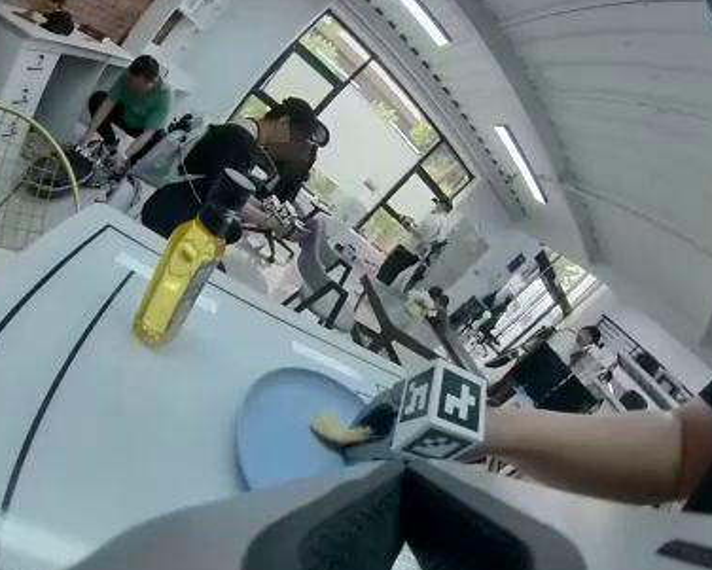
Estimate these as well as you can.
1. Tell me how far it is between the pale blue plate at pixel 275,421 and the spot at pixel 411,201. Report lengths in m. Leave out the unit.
4.58
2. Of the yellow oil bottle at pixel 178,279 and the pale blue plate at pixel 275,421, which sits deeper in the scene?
pale blue plate
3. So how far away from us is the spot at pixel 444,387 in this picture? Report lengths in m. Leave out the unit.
0.25
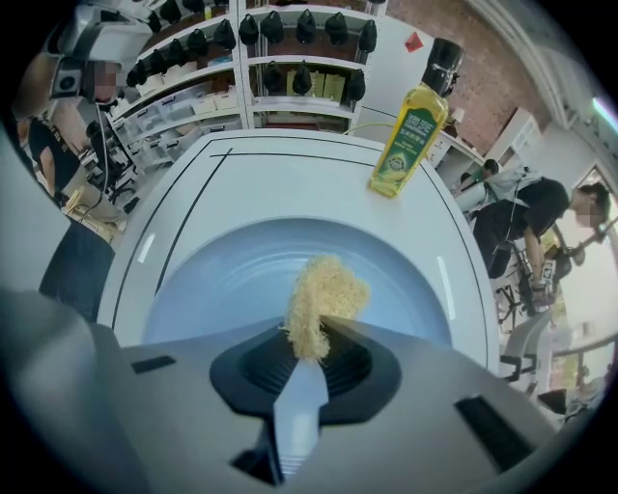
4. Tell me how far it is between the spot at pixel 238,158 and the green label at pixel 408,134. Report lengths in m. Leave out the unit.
0.26
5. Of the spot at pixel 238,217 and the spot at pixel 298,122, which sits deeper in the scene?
spot at pixel 298,122
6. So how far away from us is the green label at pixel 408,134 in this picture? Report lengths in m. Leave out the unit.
0.12
